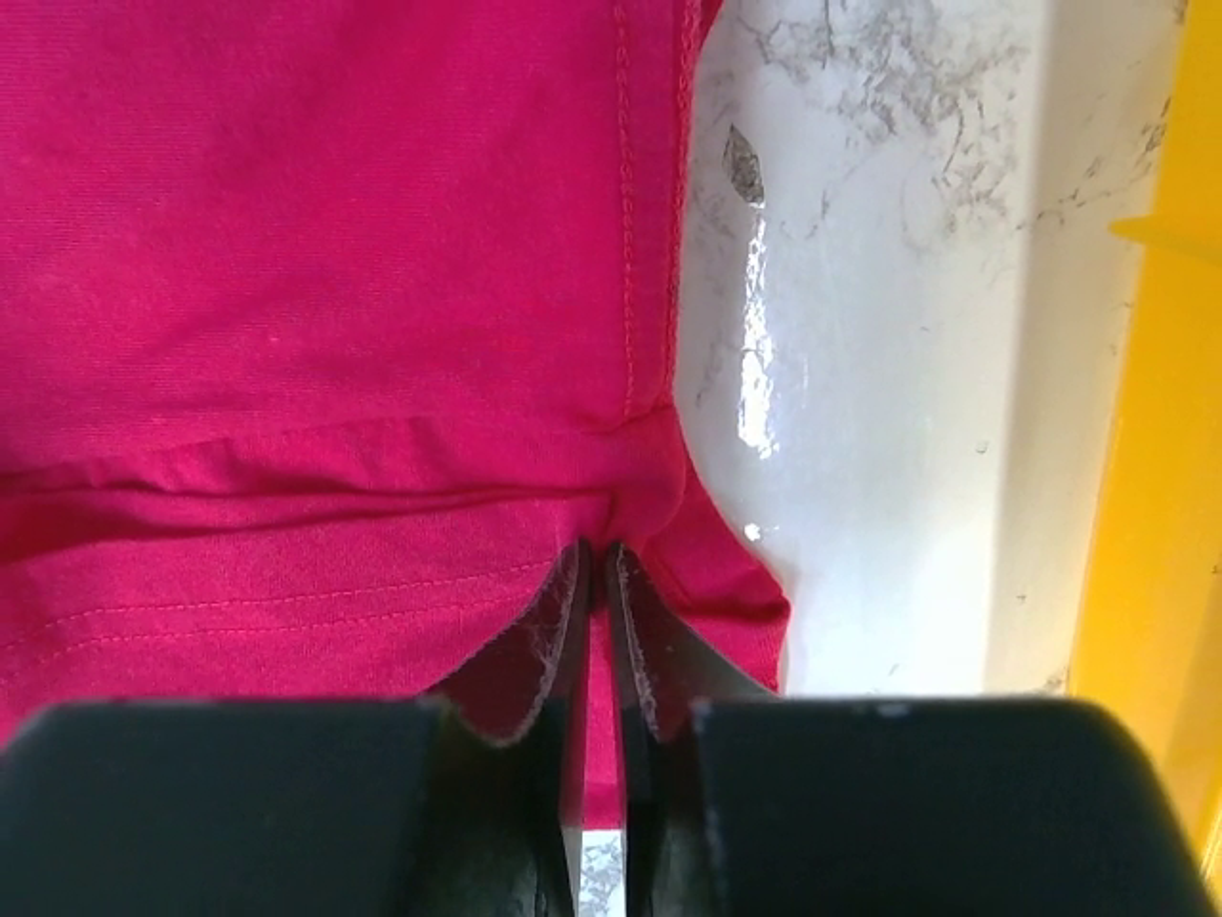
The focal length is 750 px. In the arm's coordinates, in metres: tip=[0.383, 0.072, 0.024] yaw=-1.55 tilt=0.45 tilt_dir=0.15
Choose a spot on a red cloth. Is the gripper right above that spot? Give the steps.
Red cloth: at (337, 253)
Going straight down, the gripper lands at: (597, 564)
Error right in the image: about -0.044 m
Error up in the image: about 0.060 m
Image right, in the arm's axes = (cos(yaw), sin(yaw)) = (cos(-1.55), sin(-1.55)) = (0.021, -1.000)
Image up, in the arm's axes = (-sin(yaw), cos(yaw)) = (1.000, 0.021)
Move = error right * image right + error up * image up = -0.044 * (0.021, -1.000) + 0.060 * (1.000, 0.021) = (0.059, 0.045) m
New position = tip + move = (0.383, 0.072) + (0.059, 0.045) = (0.442, 0.117) m
Distance to move = sqrt(0.059^2 + 0.045^2) = 0.074 m
Lined up (within 0.02 m)? 0.074 >= 0.02, so no
